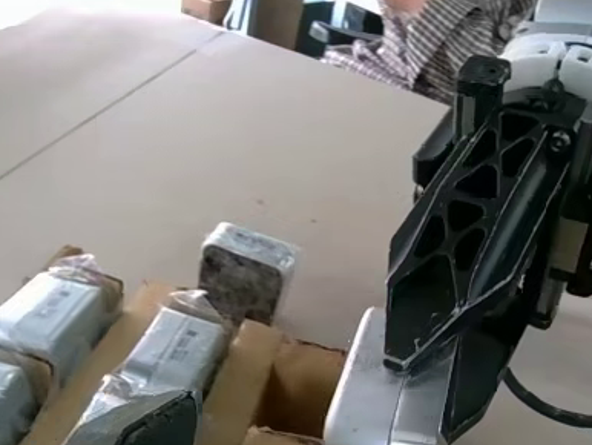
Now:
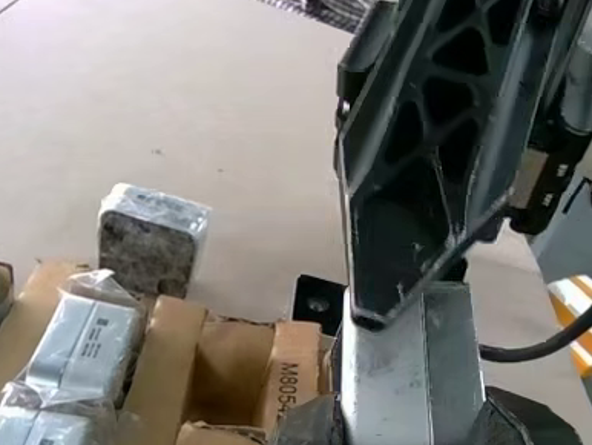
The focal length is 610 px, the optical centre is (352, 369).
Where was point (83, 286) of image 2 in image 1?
[179, 302]
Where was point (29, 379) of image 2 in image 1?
[124, 373]
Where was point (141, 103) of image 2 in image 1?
[253, 160]
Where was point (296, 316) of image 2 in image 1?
hidden
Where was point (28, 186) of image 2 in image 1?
[147, 223]
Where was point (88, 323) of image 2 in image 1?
[179, 332]
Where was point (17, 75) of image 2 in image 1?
[151, 133]
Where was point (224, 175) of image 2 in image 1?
[319, 225]
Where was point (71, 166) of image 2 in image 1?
[185, 209]
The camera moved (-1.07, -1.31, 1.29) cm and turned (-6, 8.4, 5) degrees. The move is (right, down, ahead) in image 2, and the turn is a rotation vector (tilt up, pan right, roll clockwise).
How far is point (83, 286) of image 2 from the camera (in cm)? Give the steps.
Same point in image 1: (179, 302)
Lens distortion: small
Without the rotation = (179, 302) rotated by (6, -8.4, -5) degrees = (65, 251)
Disparity in y = 251 - 286 = -35 px
Pixels from centre = 251 - 369 = -118 px
Depth = (focal length · move down - pixels from centre · move ahead) / disparity = (610 · (-1.31) - (-118) · 1.29) / (-35) = (-799.1 - (-152.22)) / (-35) = -646.88 / (-35) = 18.5 cm
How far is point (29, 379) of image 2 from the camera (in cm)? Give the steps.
Same point in image 1: (124, 373)
Lens distortion: small
Without the rotation = (124, 373) rotated by (6, -8.4, -5) degrees = (13, 332)
Disparity in y = 332 - 379 = -47 px
Pixels from centre = 332 - 369 = -37 px
Depth = (focal length · move down - pixels from centre · move ahead) / disparity = (610 · (-1.31) - (-37) · 1.29) / (-47) = (-799.1 - (-47.73)) / (-47) = -751.37 / (-47) = 16.0 cm
